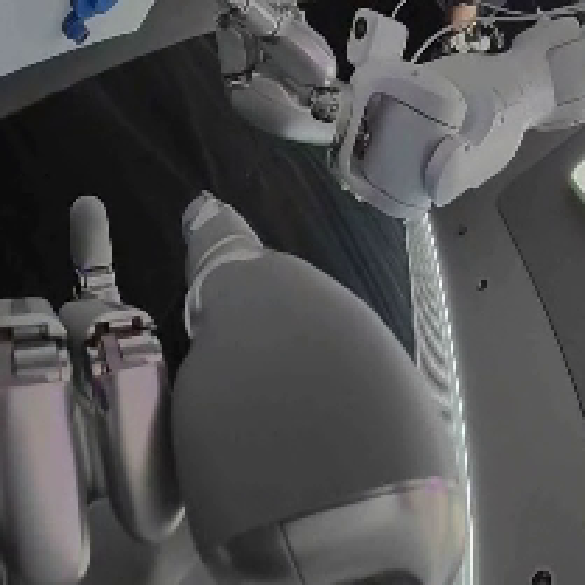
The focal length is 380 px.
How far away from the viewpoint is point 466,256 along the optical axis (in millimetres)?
2392

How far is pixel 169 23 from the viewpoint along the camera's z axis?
490 mm

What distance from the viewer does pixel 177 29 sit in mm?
539

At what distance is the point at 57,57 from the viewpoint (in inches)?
11.37

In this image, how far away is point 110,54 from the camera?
0.40 meters

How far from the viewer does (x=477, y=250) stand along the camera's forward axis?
233.6cm

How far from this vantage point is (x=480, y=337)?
1930mm

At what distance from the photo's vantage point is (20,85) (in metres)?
0.27
